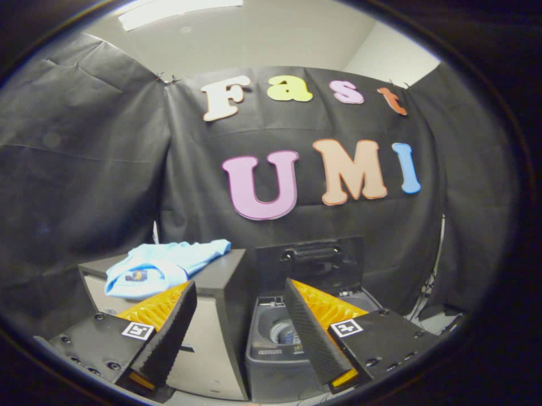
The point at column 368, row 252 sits 74.0 centimeters from the camera.
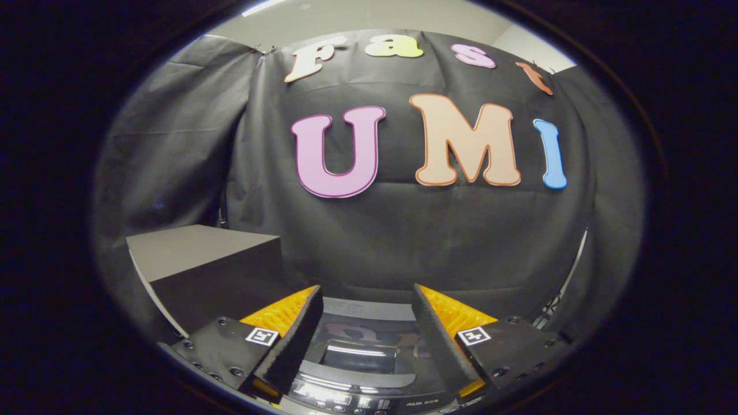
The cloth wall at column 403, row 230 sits 39.8 centimeters from the camera.
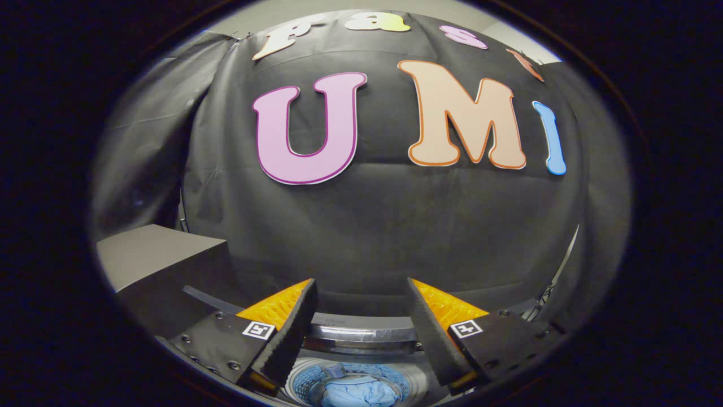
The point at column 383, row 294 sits 37.1 centimeters from the camera.
